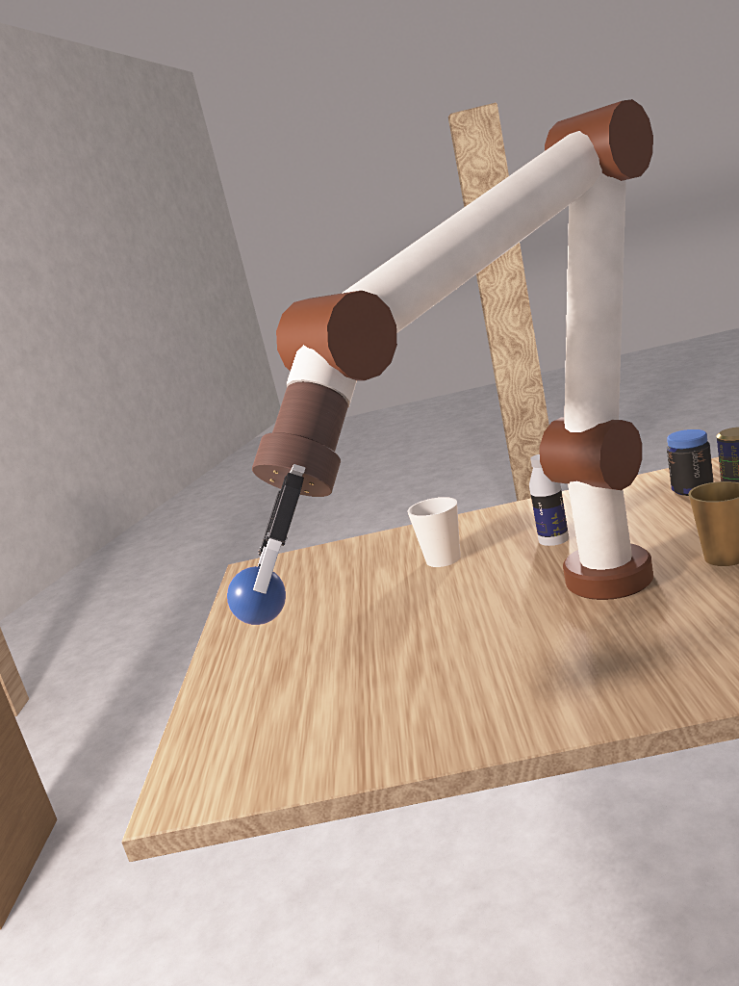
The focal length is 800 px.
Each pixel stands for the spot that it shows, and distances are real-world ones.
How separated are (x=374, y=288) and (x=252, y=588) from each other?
1.126 feet

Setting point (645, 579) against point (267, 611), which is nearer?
point (267, 611)

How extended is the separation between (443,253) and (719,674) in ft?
1.798

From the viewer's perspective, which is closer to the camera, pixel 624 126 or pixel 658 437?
pixel 624 126

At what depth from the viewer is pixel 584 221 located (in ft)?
3.304

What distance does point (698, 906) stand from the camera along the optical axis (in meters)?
1.343

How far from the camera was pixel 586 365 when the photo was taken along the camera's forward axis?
102.9 centimetres

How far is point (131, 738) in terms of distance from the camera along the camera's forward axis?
89.03 inches

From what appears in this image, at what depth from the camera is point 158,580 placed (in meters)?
3.435

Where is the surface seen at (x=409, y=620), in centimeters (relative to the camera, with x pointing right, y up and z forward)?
(5.7, -18.3, 115.5)

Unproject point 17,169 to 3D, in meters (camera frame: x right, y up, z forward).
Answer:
(-1.673, 1.535, 3.823)

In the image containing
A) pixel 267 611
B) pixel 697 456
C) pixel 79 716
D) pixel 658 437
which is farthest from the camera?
pixel 658 437

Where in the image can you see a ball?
(255, 601)

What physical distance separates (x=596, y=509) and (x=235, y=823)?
59.1cm

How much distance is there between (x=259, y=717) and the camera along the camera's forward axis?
0.998 metres

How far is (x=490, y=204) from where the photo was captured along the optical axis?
3.014ft

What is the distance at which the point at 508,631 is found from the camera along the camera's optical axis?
41.82 inches

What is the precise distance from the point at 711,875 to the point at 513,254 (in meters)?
1.993
